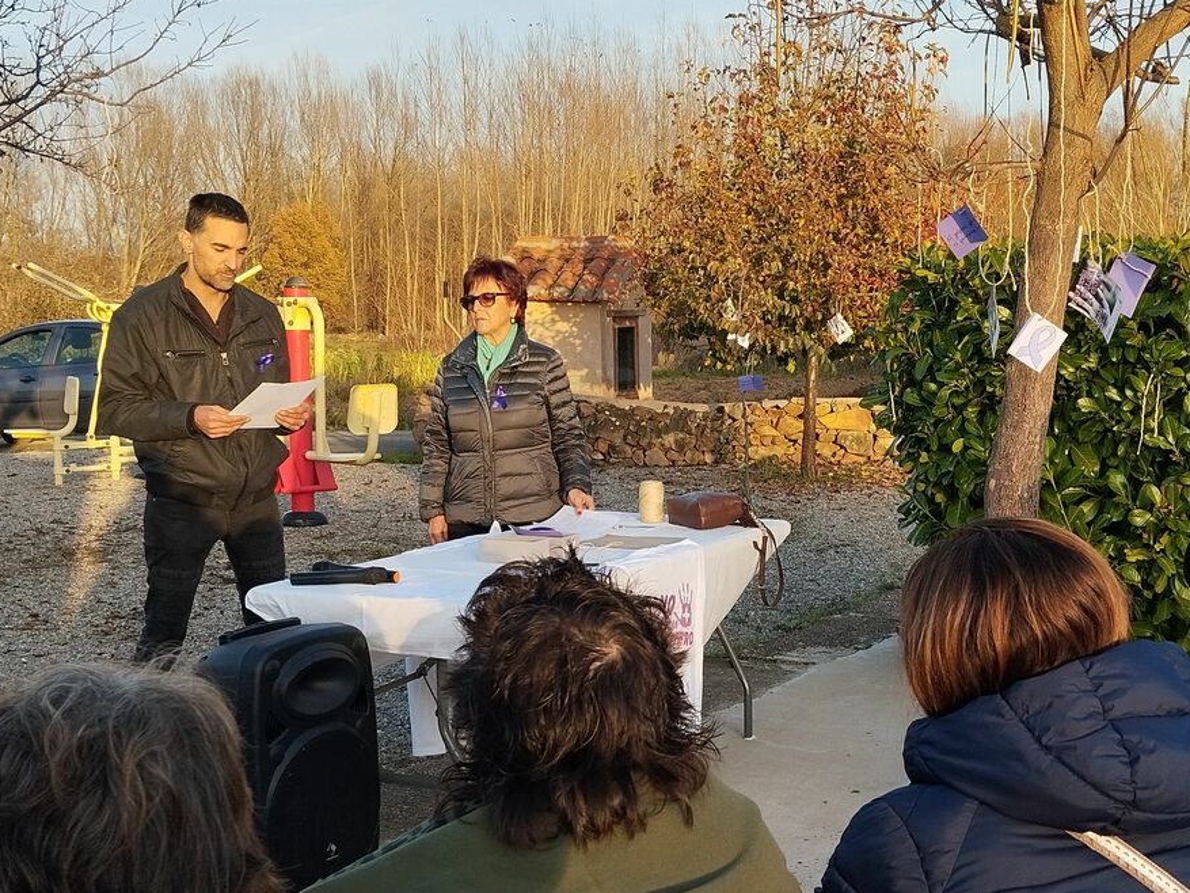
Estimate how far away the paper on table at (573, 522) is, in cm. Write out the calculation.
Opposite edges: (516, 530), (629, 516)
Physical size ≈ 40.7 cm
Apparent size = sqrt((629 - 516)^2 + (530 - 516)^2) = 114 px
Focal length ≈ 1680 px
Depth = focal length * physical size / apparent size = 1680 * 40.7 / 114 = 599.8 cm
